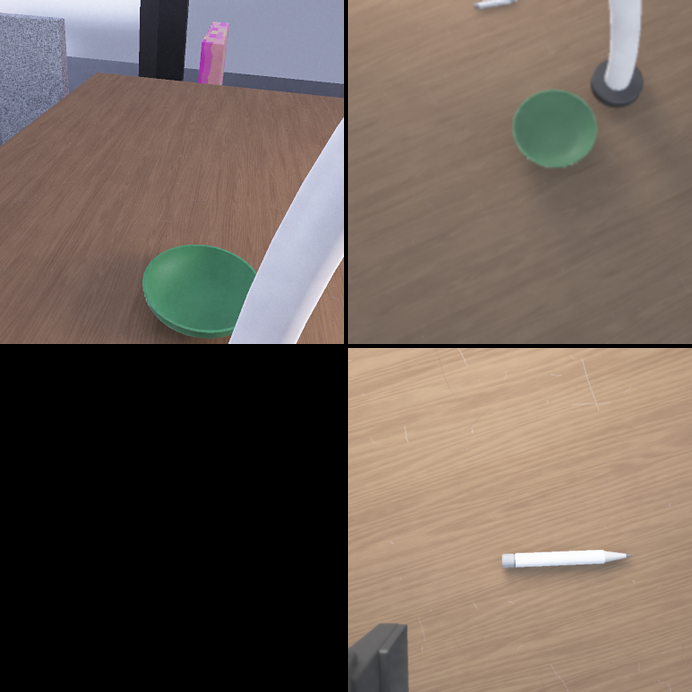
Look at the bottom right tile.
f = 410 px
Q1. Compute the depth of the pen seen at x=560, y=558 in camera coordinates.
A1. Maybe 26.8 centimetres.

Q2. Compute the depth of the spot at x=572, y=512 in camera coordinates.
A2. Maybe 27.3 centimetres.

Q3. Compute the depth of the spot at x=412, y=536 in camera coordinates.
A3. Maybe 26.9 centimetres.

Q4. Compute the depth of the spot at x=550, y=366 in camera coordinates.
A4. Maybe 25.8 centimetres.

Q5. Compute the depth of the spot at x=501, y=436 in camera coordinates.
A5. Maybe 26.3 centimetres.

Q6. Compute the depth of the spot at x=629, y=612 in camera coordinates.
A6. Maybe 28.5 centimetres.

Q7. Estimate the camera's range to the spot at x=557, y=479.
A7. Its depth is about 26.9 centimetres.

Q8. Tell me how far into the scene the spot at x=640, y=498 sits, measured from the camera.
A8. Close to 27.4 centimetres.

